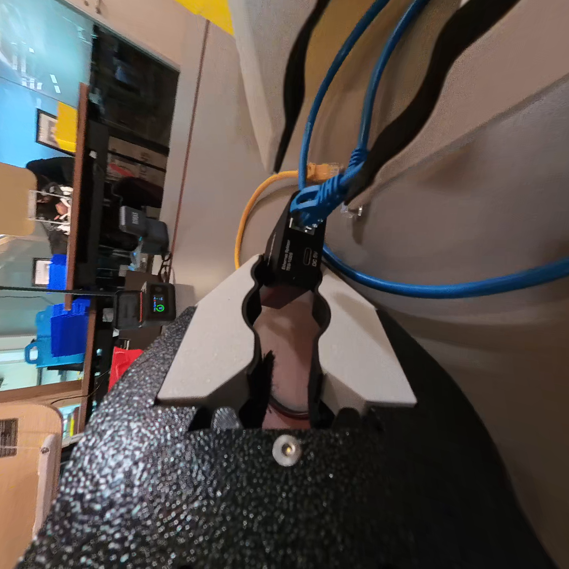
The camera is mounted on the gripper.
Work out how far pixel (550, 241) is from the camera's viewpoint.
A: 88 mm
B: 190 mm
C: 19 mm
D: 41 mm
-> A
Work out how far pixel (240, 236) is from the camera's viewpoint.
A: 97 mm
B: 159 mm
C: 262 mm
D: 59 mm
-> C
Work out how far pixel (107, 110) is from the camera's viewpoint.
A: 5625 mm
B: 2950 mm
-> B
Work out how far pixel (134, 311) is from the camera's viewpoint.
A: 182 mm
B: 287 mm
C: 451 mm
D: 710 mm
-> C
